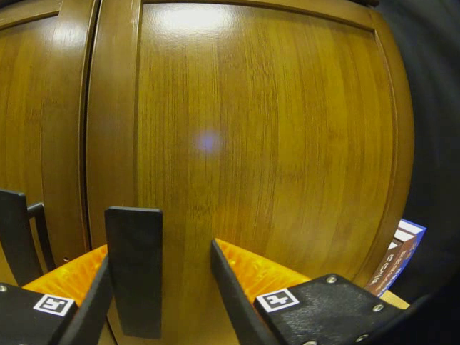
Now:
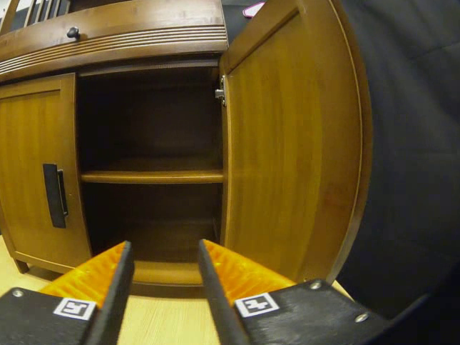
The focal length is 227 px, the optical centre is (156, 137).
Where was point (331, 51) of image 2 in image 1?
moved
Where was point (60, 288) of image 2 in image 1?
on the gripper
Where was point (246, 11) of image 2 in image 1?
out of view
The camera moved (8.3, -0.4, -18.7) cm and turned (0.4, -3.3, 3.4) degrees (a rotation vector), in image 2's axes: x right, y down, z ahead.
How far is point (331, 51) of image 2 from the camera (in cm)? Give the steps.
In image 1: it moved, so can't triangulate
Estimated depth ≈ 9.0 cm
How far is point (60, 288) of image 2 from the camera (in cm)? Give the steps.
In image 1: it moves with the camera, so can't triangulate
Estimated depth ≈ 8.2 cm
